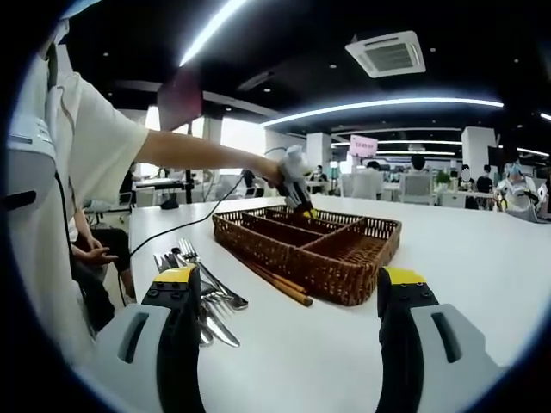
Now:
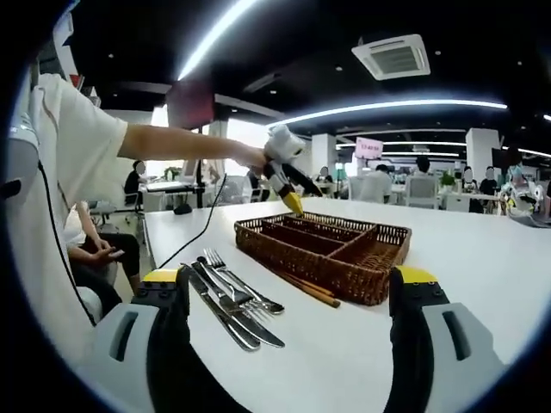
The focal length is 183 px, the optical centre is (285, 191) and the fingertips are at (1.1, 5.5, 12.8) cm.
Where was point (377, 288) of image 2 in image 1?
[356, 285]
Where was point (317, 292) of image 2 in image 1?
[287, 288]
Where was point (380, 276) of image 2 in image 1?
[359, 271]
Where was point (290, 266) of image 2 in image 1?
[263, 258]
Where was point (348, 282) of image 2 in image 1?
[323, 277]
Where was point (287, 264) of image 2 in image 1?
[260, 256]
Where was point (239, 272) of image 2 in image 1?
[209, 263]
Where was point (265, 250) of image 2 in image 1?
[242, 242]
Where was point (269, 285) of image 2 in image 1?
[238, 278]
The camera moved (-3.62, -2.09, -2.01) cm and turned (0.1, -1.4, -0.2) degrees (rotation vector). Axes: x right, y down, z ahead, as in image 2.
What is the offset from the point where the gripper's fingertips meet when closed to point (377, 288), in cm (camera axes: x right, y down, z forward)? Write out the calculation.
Match in image 1: (356, 285)
Lens distortion: too large to triangulate
Estimated depth ≈ 18.3 cm
Right of the camera ≈ 11.5 cm
Down from the camera ≈ 12.2 cm
From the fingertips = (right, down, depth) - fingertips = (11.5, 12.2, 18.3) - (1.1, 5.5, 12.8) = (10.4, 6.7, 5.5) cm
Would closing now pinch that exact spot? no
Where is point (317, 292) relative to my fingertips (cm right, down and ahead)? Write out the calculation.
Match in image 1: (287, 288)
Lens distortion: too large to triangulate
Estimated depth ≈ 22.0 cm
Right of the camera ≈ 4.4 cm
Down from the camera ≈ 14.0 cm
From the fingertips = (right, down, depth) - fingertips = (4.4, 14.0, 22.0) - (1.1, 5.5, 12.8) = (3.3, 8.5, 9.2) cm
Would closing now pinch that exact spot? no
